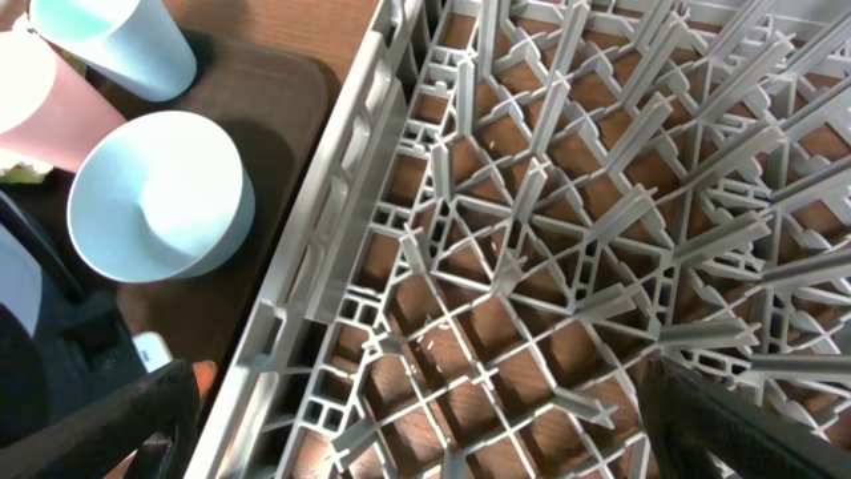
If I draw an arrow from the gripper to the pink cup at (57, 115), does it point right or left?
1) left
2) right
1
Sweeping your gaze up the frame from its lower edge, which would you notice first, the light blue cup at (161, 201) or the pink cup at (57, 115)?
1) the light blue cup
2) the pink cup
1
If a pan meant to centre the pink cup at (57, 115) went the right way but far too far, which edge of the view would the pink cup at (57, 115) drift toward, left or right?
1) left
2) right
2
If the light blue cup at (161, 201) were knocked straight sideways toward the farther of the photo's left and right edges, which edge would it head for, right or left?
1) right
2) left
1
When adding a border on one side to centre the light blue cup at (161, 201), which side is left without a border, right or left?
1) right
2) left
1
